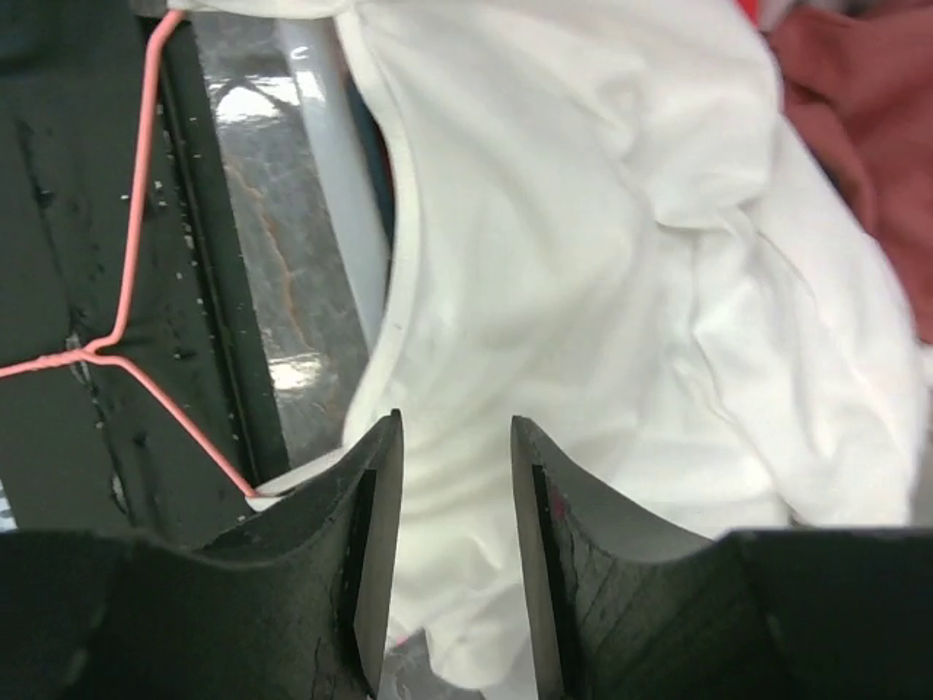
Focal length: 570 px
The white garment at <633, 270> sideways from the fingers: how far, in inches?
right by 2.1
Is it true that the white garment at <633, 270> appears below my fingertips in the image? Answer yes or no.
no
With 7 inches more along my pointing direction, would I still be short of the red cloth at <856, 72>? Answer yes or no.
no
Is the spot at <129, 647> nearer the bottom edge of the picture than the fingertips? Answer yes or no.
yes
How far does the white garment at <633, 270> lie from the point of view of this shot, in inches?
6.9
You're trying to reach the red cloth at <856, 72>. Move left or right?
right
